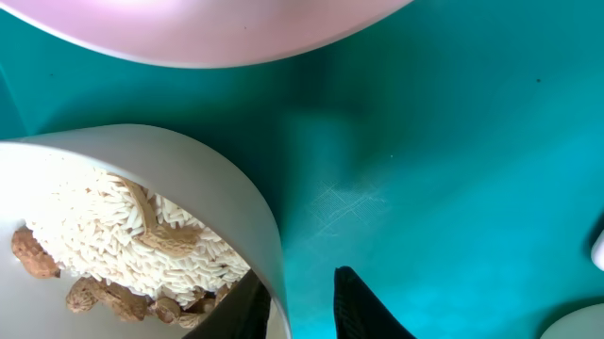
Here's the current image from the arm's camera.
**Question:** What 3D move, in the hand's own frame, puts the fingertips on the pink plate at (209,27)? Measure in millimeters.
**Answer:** 25 millimeters to the left, then 70 millimeters up, then 22 millimeters forward

